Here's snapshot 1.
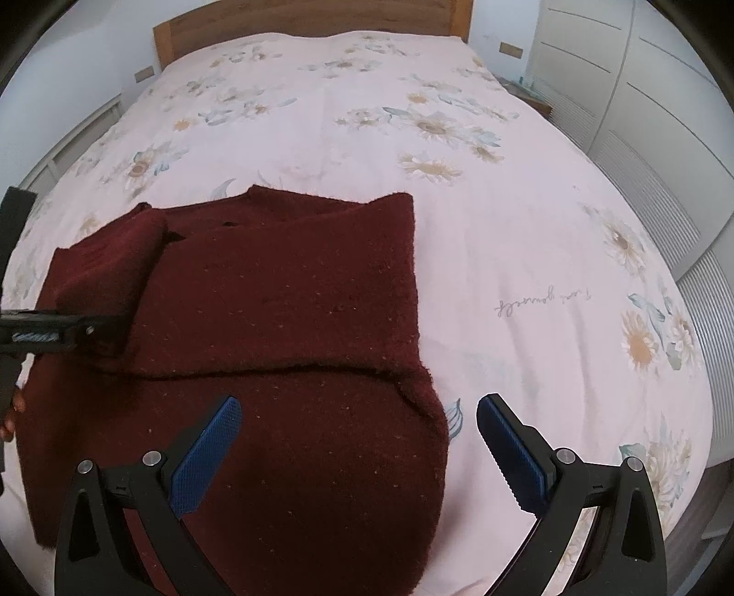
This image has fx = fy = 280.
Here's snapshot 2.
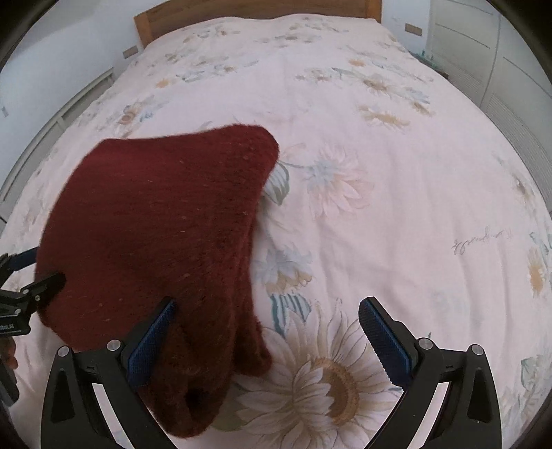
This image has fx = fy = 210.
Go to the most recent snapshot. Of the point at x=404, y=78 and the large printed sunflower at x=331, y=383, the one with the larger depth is the point at x=404, y=78.
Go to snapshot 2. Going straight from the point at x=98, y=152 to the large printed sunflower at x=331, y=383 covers 33.1cm.
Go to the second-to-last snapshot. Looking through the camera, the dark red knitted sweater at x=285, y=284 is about 22.1cm away.
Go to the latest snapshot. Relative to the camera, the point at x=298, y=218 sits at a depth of 19.0cm.
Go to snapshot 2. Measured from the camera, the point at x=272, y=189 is 20.8cm away.
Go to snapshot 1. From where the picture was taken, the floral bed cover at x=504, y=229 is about 28.2cm away.
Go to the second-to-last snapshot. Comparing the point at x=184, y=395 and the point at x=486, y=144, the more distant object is the point at x=486, y=144.
